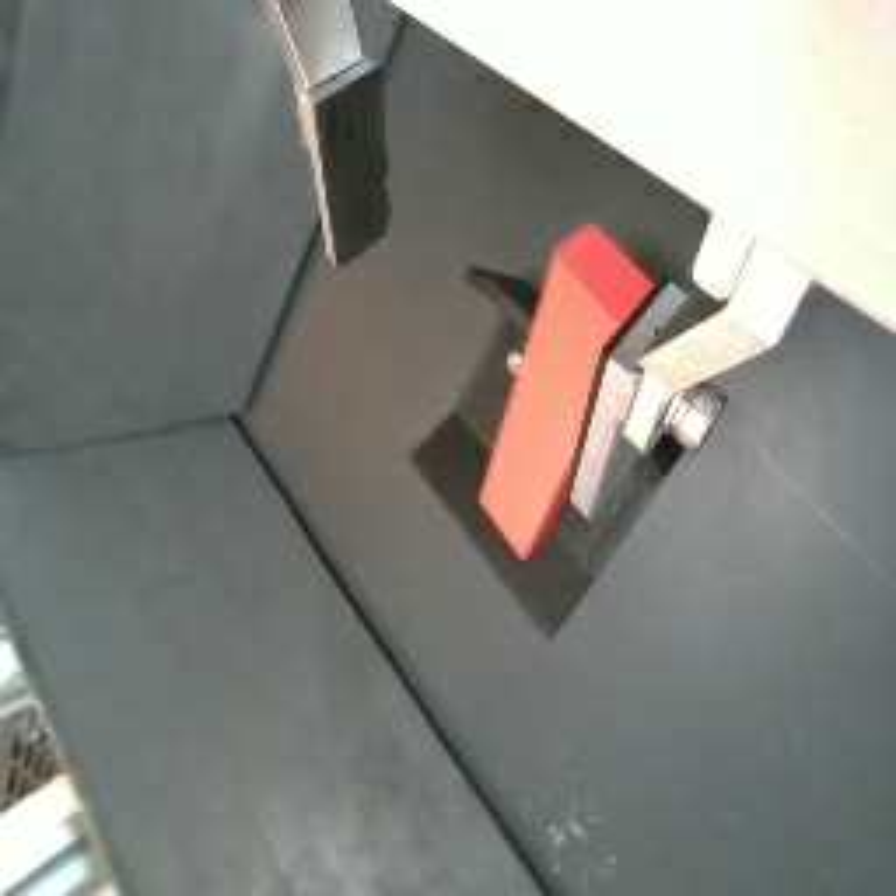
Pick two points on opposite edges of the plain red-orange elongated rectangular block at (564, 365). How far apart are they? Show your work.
Actual span ≈ 14.5 cm
Edge pixels: (500, 526), (612, 247)
Apparent span = √((612 - 500)² + (526 - 247)²) = 301 px
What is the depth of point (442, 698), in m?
0.40
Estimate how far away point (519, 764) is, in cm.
37.0
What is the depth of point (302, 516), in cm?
45.6
